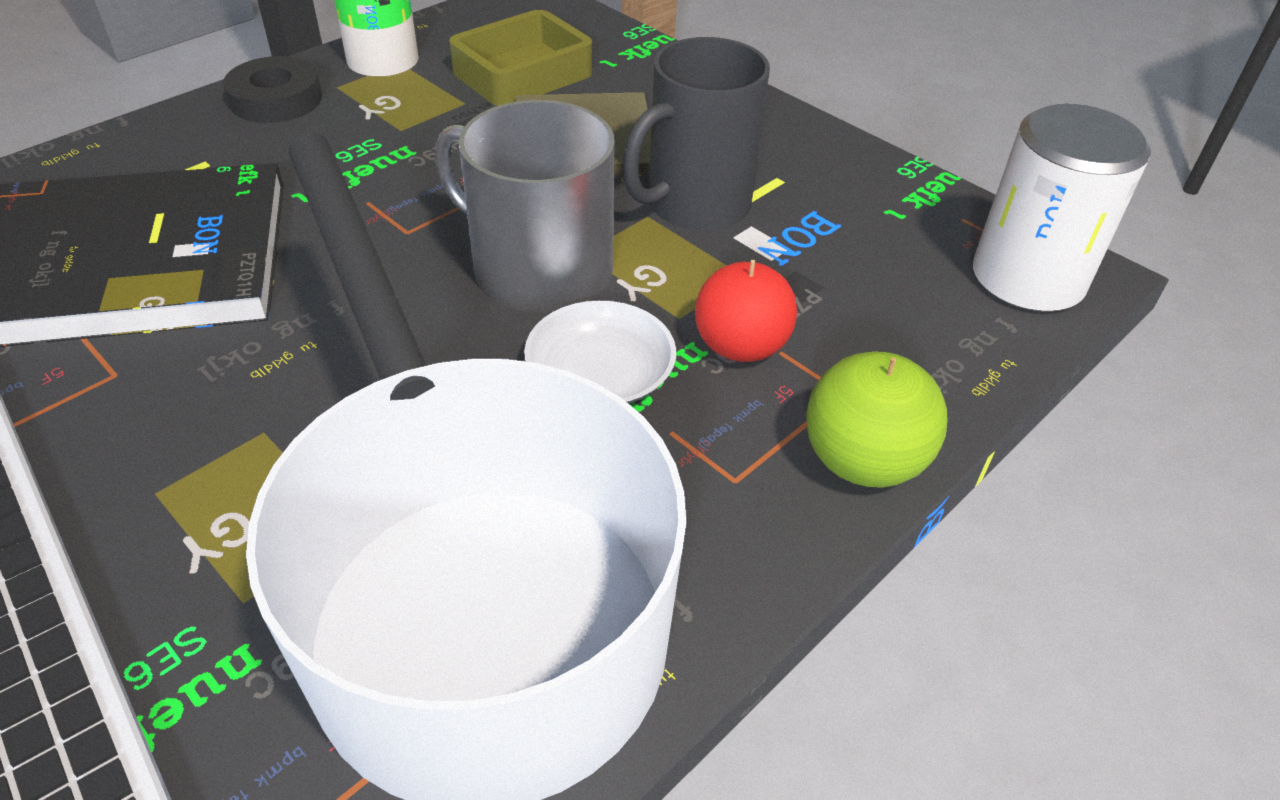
### Between the bowl at (x=605, y=346) and the tray at (x=519, y=47), which is at greater depth? Use a full sentence.
Comparing the bowl at (x=605, y=346) with the tray at (x=519, y=47), the object at greater depth is the tray.

### Between the can at (x=1058, y=205) and the pot at (x=465, y=554), which is at greater depth? Use a full sentence.
Comparing the can at (x=1058, y=205) with the pot at (x=465, y=554), the object at greater depth is the can.

### Between the surface at (x=588, y=265) and the surface at (x=741, y=784), which is at greater depth? Use a full sentence.
Comparing the surface at (x=588, y=265) with the surface at (x=741, y=784), the object at greater depth is the surface at (x=741, y=784).

### Between the surface at (x=545, y=134) and the surface at (x=514, y=632), which is at greater depth? Use a full sentence.
Comparing the surface at (x=545, y=134) with the surface at (x=514, y=632), the object at greater depth is the surface at (x=545, y=134).

### Between the surface at (x=979, y=249) and the surface at (x=1094, y=60), which is at greater depth? Use a full sentence.
Comparing the surface at (x=979, y=249) with the surface at (x=1094, y=60), the object at greater depth is the surface at (x=1094, y=60).

### I want to know how far the surface at (x=745, y=274) is from the camera. Use a full sentence.
From the viewpoint of this photo, the surface at (x=745, y=274) is 554 mm away.

